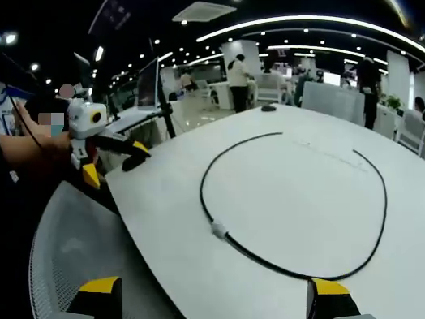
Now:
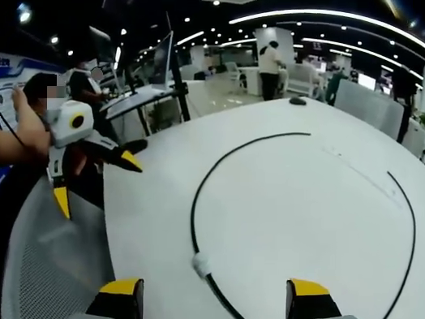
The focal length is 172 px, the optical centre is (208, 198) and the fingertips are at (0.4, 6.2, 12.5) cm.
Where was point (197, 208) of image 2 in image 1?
[203, 195]
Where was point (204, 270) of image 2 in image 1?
[221, 230]
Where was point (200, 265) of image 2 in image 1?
[218, 227]
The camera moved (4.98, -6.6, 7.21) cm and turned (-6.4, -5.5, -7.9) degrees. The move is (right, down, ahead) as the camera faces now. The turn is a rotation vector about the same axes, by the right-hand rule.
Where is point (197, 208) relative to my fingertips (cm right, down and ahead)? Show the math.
Same point in image 1: (203, 195)
Lens distortion: small
Without the rotation = (203, 195) rotated by (6.4, 5.5, 7.9) degrees = (221, 176)
Shift in y = 176 - 208 = -32 px
Pixels from centre = 176 - 198 = -22 px
Depth = (focal length × move down - pixels from centre × move ahead) / shift = (172 × (-6.6) - (-22) × 7.21) / (-32) = (-1135.2 - (-158.62)) / (-32) = -976.58 / (-32) = 30.5 cm
Right of the camera = (x - centre x) × depth / focal length = (197 - 208) × 30.5 / 172 = -2.0 cm
Down from the camera = (y - centre y) × depth / focal length = (208 - 198) × 30.5 / 172 = 1.8 cm
Offset = (right, down, depth) - fingertips = (-2.0, 1.8, 30.5) - (0.4, 6.2, 12.5) = (-2.4, -4.4, 18.0) cm
If I closed now, would that point be between the fingertips? no
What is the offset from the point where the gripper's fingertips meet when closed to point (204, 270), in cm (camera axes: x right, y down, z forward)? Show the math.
Same point in image 1: (221, 230)
Lens distortion: small
Without the rotation = (221, 230) rotated by (6.4, 5.5, 7.9) degrees = (234, 213)
Shift in y = 213 - 270 = -57 px
Pixels from centre = 213 - 198 = 15 px
Depth = (focal length × move down - pixels from centre × move ahead) / shift = (172 × (-6.6) - 15 × 7.21) / (-57) = (-1135.2 - 108.15) / (-57) = -1243.35 / (-57) = 21.8 cm
Right of the camera ≈ -0.5 cm
Down from the camera ≈ 9.6 cm
Offset = (right, down, depth) - fingertips = (-0.5, 9.6, 21.8) - (0.4, 6.2, 12.5) = (-0.9, 3.4, 9.3) cm
If I closed now, would that point be between the fingertips? no
